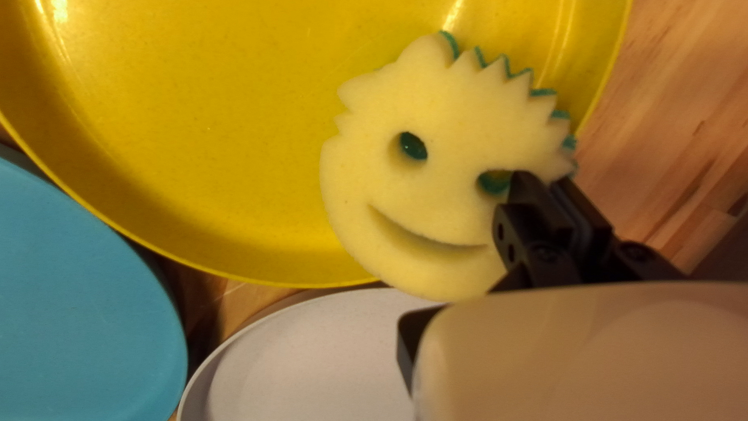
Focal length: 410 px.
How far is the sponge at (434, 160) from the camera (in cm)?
15.8
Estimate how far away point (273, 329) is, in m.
0.254
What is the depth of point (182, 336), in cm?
21.9
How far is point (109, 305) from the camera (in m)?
0.232
